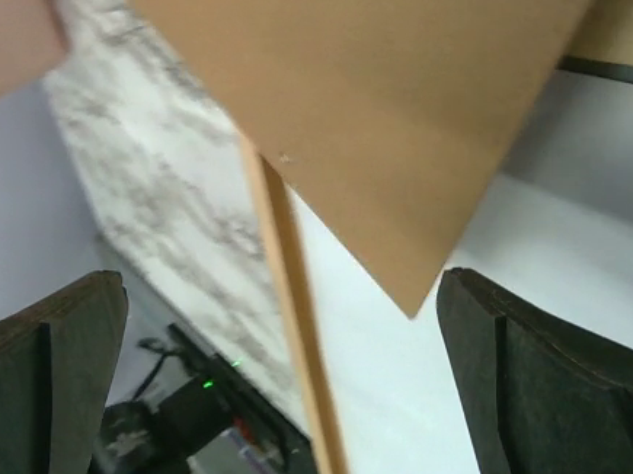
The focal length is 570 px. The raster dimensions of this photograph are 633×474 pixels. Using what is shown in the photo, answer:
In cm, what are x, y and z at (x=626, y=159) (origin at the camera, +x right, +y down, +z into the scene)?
(8.0, -2.0, 14.6)

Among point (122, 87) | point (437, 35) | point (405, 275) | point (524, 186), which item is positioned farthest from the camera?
point (122, 87)

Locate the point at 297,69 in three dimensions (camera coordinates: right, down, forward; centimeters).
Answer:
(-0.6, -5.7, 19.1)

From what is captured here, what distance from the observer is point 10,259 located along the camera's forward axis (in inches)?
27.02

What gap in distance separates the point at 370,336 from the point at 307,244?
5.8cm

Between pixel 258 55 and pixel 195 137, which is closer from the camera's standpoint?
pixel 258 55

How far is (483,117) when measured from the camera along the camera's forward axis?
0.453 ft

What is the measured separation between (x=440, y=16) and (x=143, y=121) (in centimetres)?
30.6

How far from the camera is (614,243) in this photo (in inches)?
6.39

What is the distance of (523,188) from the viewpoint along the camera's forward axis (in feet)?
0.580

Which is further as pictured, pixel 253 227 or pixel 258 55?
pixel 253 227

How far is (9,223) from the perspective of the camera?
0.663m

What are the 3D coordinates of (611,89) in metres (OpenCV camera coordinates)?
(0.073, -0.036, 0.139)

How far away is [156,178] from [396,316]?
0.247 meters

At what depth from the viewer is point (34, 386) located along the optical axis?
98mm

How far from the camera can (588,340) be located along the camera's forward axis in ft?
0.309

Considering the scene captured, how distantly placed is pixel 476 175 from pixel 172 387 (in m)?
0.594

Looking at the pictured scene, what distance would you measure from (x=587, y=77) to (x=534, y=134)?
0.080 feet

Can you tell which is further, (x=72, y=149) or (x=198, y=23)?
(x=72, y=149)

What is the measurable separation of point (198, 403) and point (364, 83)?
0.475m

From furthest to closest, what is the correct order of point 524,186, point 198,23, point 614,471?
point 198,23, point 524,186, point 614,471

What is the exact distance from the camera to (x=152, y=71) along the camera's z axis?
0.345 m

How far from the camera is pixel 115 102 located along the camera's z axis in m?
0.423
